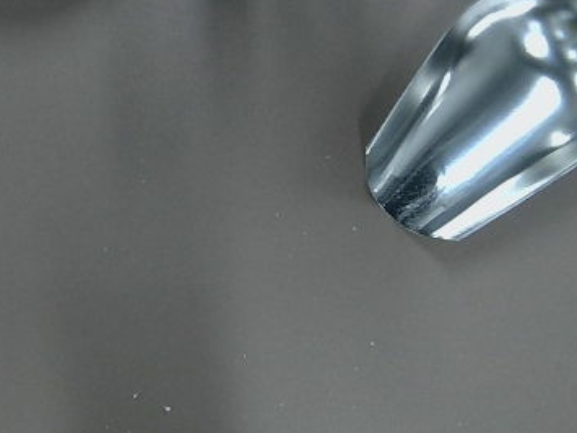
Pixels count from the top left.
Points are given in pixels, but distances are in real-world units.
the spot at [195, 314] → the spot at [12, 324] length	105 millimeters
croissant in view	NO
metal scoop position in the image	[507, 114]
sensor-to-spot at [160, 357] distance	415 millimeters
